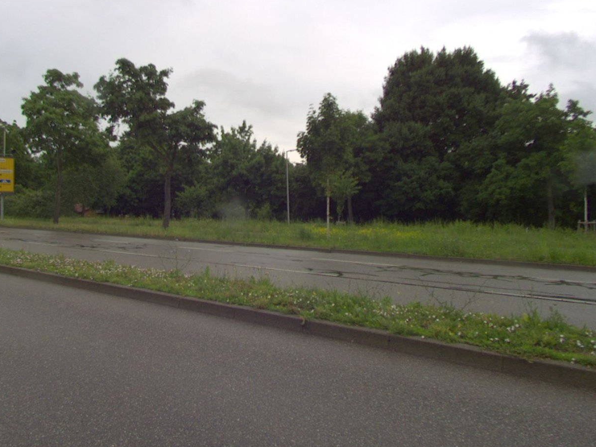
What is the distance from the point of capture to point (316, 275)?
36.3ft

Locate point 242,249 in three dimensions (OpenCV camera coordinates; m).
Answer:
(-2.13, 0.99, 18.87)

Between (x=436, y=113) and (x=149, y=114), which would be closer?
(x=149, y=114)

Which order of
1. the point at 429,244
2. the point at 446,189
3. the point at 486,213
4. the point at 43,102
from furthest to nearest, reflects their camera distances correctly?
1. the point at 486,213
2. the point at 446,189
3. the point at 43,102
4. the point at 429,244

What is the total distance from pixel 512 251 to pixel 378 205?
83.4ft

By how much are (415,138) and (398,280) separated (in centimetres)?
3045

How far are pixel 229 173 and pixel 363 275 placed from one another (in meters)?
37.1

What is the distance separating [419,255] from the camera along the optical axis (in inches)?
689

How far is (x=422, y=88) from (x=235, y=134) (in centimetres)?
1926

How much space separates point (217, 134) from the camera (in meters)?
26.0

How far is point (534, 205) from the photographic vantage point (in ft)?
128

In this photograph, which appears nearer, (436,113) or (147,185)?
(436,113)

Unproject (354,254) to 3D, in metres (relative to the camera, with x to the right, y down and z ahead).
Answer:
(2.00, 1.08, 18.57)

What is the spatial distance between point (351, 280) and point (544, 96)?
99.0 ft

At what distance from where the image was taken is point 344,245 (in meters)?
19.9

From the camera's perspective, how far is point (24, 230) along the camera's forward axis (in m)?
32.8

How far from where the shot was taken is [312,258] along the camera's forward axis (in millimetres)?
15746

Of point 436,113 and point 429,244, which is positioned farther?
point 436,113

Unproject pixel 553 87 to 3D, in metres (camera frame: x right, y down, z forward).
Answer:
(16.79, -8.86, 35.36)

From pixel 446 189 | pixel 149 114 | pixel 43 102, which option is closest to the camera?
pixel 149 114

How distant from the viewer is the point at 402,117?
41476 mm

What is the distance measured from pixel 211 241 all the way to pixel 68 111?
16.7 m

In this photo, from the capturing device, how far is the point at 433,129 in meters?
40.1
